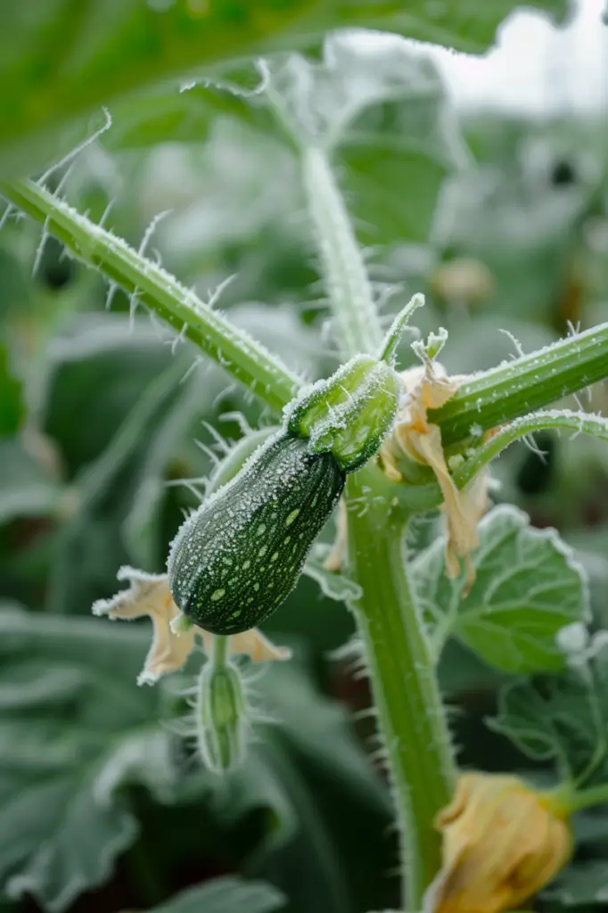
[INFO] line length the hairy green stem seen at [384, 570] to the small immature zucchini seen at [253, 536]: 2.6 in.
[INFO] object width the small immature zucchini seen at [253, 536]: 1.1 in.
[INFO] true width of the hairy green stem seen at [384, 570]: 0.6 in.
